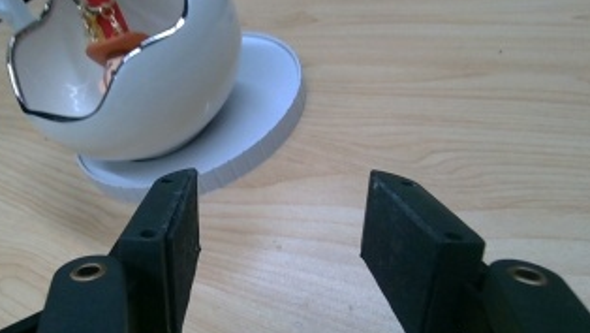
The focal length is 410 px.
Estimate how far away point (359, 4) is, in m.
0.335
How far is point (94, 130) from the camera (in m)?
0.201
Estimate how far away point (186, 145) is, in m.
0.251
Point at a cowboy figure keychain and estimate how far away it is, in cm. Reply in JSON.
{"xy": [113, 40], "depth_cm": 23.5}
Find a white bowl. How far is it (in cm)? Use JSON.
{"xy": [132, 123], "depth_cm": 19.9}
